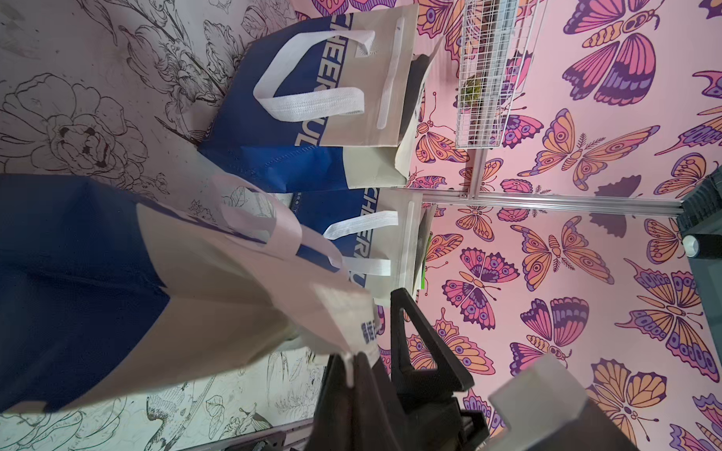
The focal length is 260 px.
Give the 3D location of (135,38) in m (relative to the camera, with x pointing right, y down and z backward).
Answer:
(-0.241, -0.187, -0.266)

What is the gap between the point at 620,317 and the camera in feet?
2.314

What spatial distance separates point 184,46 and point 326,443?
42.0 centimetres

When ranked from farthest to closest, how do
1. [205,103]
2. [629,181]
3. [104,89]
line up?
[629,181] > [205,103] > [104,89]

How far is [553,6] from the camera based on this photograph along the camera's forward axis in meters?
0.477

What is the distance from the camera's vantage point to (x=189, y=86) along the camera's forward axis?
12.88 inches

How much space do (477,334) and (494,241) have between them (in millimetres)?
278

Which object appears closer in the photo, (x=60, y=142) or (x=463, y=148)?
(x=60, y=142)

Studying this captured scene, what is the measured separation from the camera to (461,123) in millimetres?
664

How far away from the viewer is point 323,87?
319 millimetres

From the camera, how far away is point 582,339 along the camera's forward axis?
2.308 feet

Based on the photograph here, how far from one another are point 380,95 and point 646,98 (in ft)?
2.162

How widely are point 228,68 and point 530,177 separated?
0.836m

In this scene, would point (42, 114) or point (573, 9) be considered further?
point (573, 9)

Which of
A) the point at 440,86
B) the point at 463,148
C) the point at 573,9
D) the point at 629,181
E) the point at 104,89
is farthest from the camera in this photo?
the point at 629,181

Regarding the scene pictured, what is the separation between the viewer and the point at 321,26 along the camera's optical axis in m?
0.352

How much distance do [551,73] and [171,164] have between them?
2.380ft

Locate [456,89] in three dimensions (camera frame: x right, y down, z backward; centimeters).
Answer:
(22.7, -30.8, -63.4)

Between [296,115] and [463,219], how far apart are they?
77.3cm

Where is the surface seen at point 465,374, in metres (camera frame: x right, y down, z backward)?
(0.071, 0.096, -0.186)

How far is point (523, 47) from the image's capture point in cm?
53.4

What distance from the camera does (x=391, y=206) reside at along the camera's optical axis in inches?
19.95

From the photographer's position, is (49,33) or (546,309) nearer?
(49,33)
